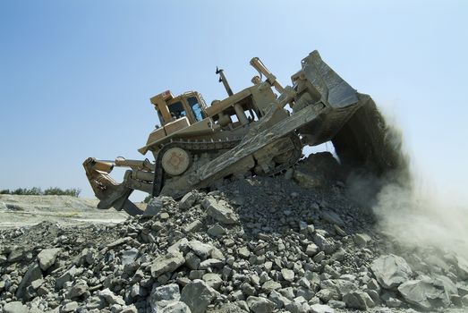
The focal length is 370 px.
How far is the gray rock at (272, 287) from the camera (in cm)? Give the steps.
Edge pixels: (262, 289), (280, 283)
Actual span ~ 19.9 cm
Apparent span = sqrt((280 - 262)**2 + (289 - 283)**2) = 19 px
Distance from the camera = focal length * actual span / apparent span = 370 * 19.9 / 19 = 387.5 cm
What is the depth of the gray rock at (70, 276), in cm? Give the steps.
Edge pixels: (55, 287), (79, 268)
Actual span ~ 39.4 cm
Apparent span = sqrt((79 - 55)**2 + (287 - 268)**2) = 31 px
Distance from the camera = focal length * actual span / apparent span = 370 * 39.4 / 31 = 470.3 cm
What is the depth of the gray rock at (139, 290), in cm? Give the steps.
Edge pixels: (130, 291), (146, 291)
Actual span ~ 17.9 cm
Apparent span = 146 - 130 = 16 px
Distance from the camera = focal length * actual span / apparent span = 370 * 17.9 / 16 = 413.9 cm
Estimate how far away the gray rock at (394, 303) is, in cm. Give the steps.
Edge pixels: (384, 301), (402, 303)
Actual span ~ 17.9 cm
Apparent span = sqrt((402 - 384)**2 + (303 - 301)**2) = 18 px
Distance from the camera = focal length * actual span / apparent span = 370 * 17.9 / 18 = 367.9 cm
